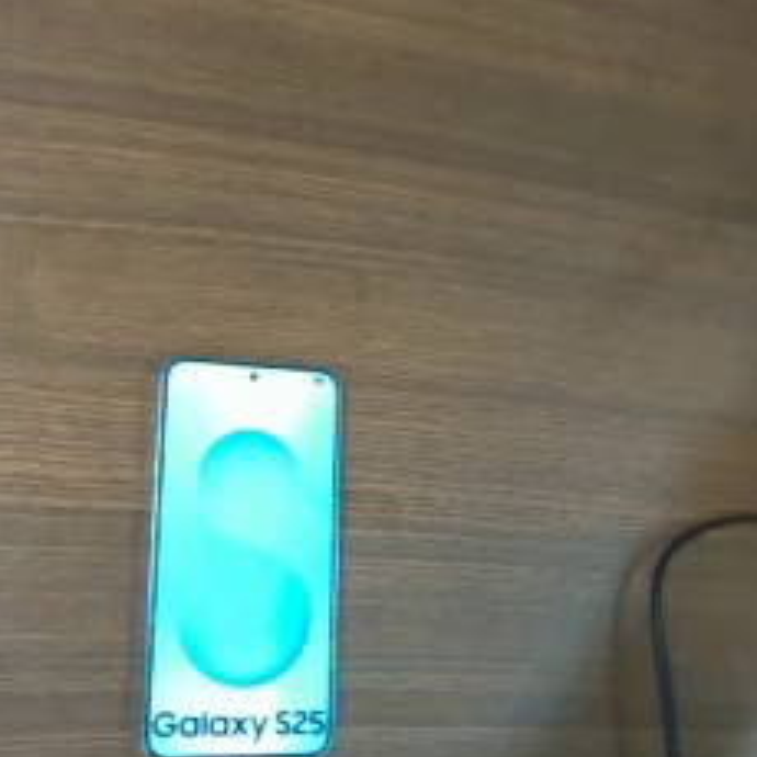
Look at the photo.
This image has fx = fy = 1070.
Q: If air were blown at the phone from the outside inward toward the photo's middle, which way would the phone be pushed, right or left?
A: right
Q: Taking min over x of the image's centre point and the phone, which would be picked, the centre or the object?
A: the object
